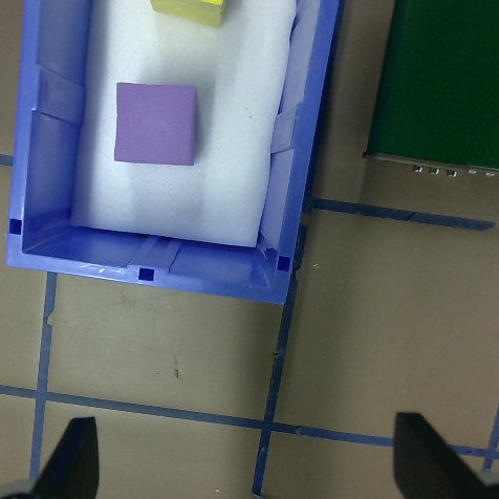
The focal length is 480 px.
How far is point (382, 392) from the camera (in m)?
0.497
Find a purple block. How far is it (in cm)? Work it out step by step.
Pixel: (156, 123)
Edges: (116, 122), (196, 125)
Apparent size = sqrt((196 - 116)^2 + (125 - 122)^2) = 80 px
Actual size: about 6.0 cm
Distance = focal length * actual size / apparent size = 480 * 6.0 / 80 = 36.0 cm
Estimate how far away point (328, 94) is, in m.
0.447
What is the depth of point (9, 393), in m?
0.509
